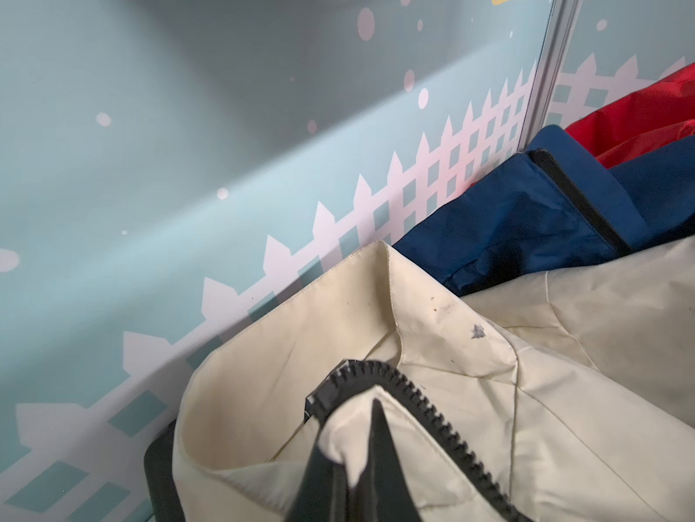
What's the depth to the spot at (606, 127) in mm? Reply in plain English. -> Seen from the camera, the spot at (606, 127) lies at a depth of 335 millimeters.
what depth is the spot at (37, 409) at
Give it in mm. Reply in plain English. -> Along the camera's viewing axis, the spot at (37, 409) is 187 millimeters out.
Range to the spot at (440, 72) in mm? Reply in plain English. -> The estimated depth of the spot at (440, 72) from the camera is 348 millimeters.
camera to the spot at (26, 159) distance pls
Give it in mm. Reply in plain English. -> From the lens, the spot at (26, 159) is about 143 millimeters away.
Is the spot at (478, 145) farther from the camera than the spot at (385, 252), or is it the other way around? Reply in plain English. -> Between the spot at (478, 145) and the spot at (385, 252), the object deeper in the scene is the spot at (478, 145).
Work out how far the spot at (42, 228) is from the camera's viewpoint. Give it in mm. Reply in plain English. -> From the lens, the spot at (42, 228) is about 156 millimeters away.
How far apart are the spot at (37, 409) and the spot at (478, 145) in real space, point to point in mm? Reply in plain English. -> The distance from the spot at (37, 409) to the spot at (478, 145) is 595 millimeters.
